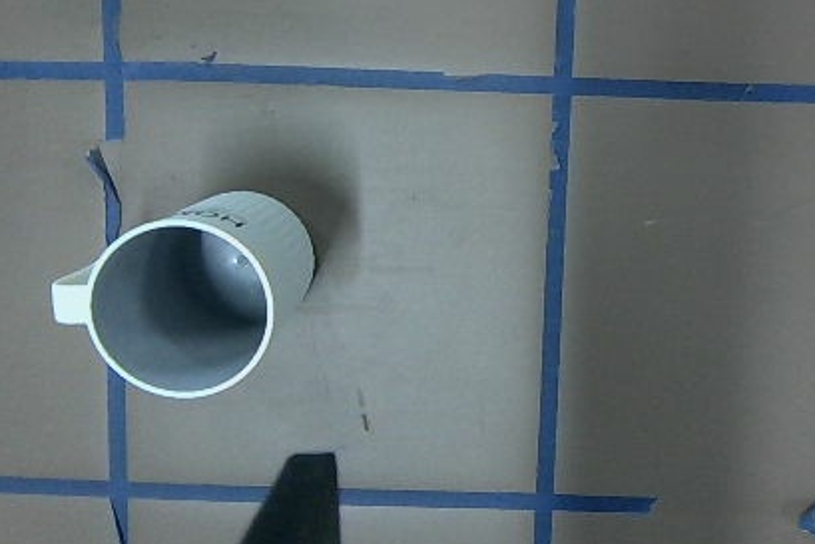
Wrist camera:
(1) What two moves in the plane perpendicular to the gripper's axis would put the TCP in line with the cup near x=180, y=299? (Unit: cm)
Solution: 20.7 to the left, then 6.2 down
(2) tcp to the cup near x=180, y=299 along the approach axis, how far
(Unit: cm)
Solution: 33.2
